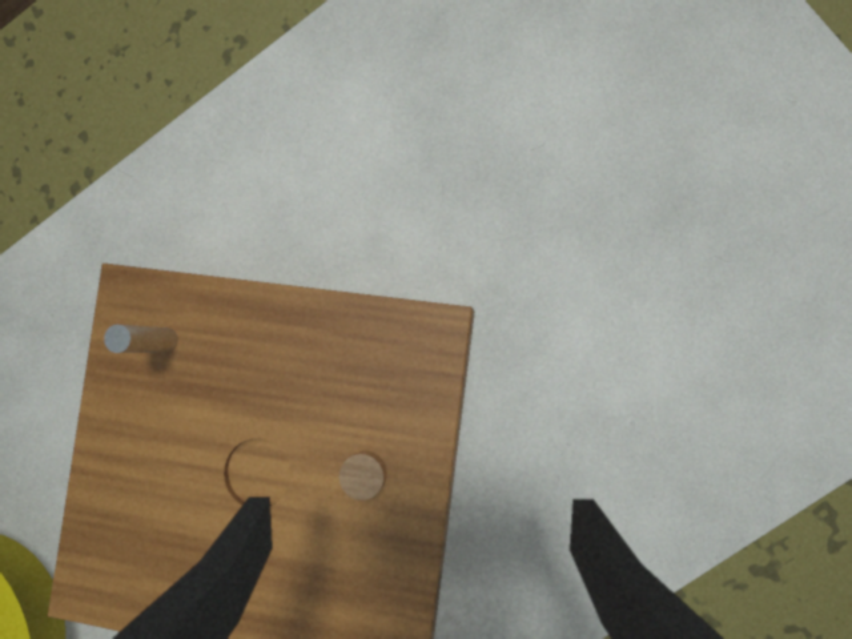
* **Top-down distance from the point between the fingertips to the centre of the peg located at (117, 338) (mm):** 117
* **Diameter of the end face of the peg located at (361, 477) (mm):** 16
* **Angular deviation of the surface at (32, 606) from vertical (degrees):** 20
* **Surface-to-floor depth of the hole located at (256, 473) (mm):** 3
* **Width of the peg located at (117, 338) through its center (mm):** 9
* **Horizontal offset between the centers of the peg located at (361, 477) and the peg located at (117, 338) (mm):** 92
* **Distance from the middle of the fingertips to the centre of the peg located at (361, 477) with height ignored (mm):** 28
